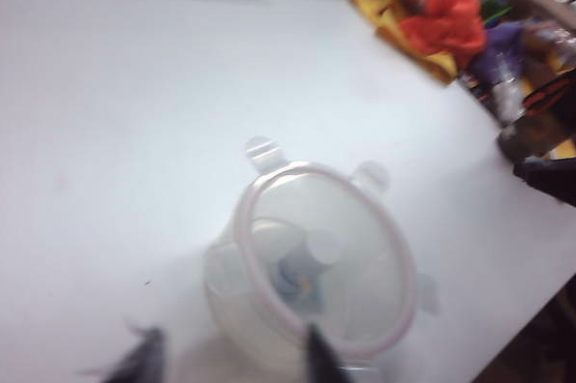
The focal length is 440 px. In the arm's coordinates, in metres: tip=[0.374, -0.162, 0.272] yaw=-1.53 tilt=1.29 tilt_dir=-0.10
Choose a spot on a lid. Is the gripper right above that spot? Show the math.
Lid: at (326, 257)
Spot straight below the gripper: below the picture
Offset right in the picture ≈ 0.131 m
Offset up in the picture ≈ 0.145 m
Picture right, in the arm's axes = (cos(yaw), sin(yaw)) = (cos(-1.53), sin(-1.53)) = (0.041, -0.999)
Picture up, in the arm's axes = (-sin(yaw), cos(yaw)) = (0.999, 0.041)
Move = offset right × picture right + offset up × picture up = 0.131 × (0.041, -0.999) + 0.145 × (0.999, 0.041) = (0.150, -0.125) m
New position = tip + move = (0.374, -0.162) + (0.150, -0.125) = (0.524, -0.287) m
Distance to move = √(0.150² + (-0.125)²) = 0.195 m
Lined up (within 0.02 m)? 0.195 ≥ 0.02, so no
